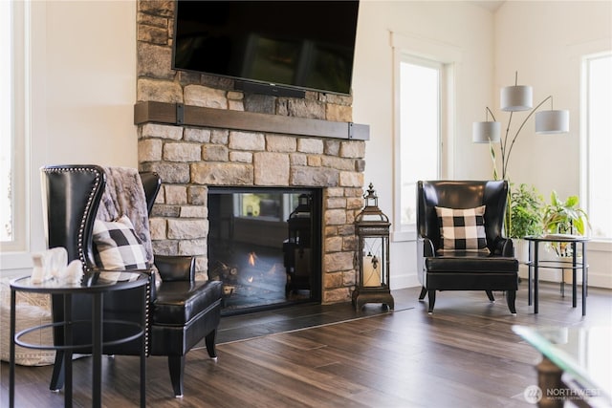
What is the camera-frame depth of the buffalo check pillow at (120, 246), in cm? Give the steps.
Opposite edges: (94, 248), (145, 248)
Actual span across the view: about 24.7 cm
Span in pixels = 145 - 94 = 51 px
Focal length: about 560 px
Depth = focal length * actual span / span in pixels = 560 * 24.7 / 51 = 271.2 cm
